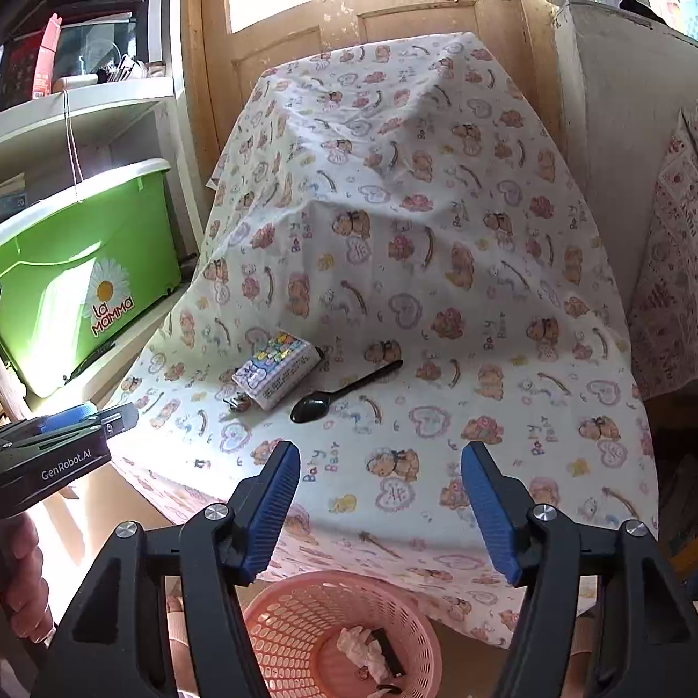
Going by the picture alone, is the pink perforated basket at (301, 617) up or down from the small metal clip at (237, 402)? One word. down
Say whether the pink perforated basket at (301, 617) appears up or down from the tissue pack at (277, 371) in the image. down
Tell me: right or left, which way does the small metal clip at (237, 402) have to move to be centred across the width of the photo? right
Express, in the camera's frame, the shift needed to bring the small metal clip at (237, 402) to the location of the black spoon at (312, 408): left/right, up/down, forward/back. In mm, please. No need to be exact. right 77 millimetres, down 2 millimetres and back 9 millimetres
